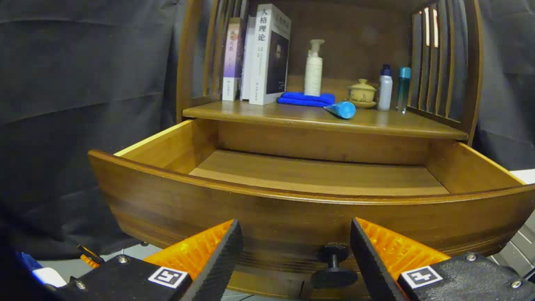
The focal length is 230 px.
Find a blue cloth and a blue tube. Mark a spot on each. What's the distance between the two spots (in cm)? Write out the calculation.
Blue cloth: pixel (297, 99), depth ≈ 54.6 cm
Blue tube: pixel (340, 109), depth ≈ 38.5 cm
Gap in the image plane ≈ 8.4 cm
Depth gap = 54.6 - 38.5 = 16.1 cm
Total distance = √(gap in the image plane² + depth gap²) = √(8.4² + 16.1²) = 18.2 cm
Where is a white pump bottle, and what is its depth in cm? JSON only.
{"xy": [315, 62], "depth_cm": 56.2}
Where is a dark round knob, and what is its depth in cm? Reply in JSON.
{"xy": [337, 255], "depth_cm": 14.8}
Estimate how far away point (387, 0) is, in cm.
51.4
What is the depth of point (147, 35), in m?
0.748
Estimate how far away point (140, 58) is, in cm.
75.0
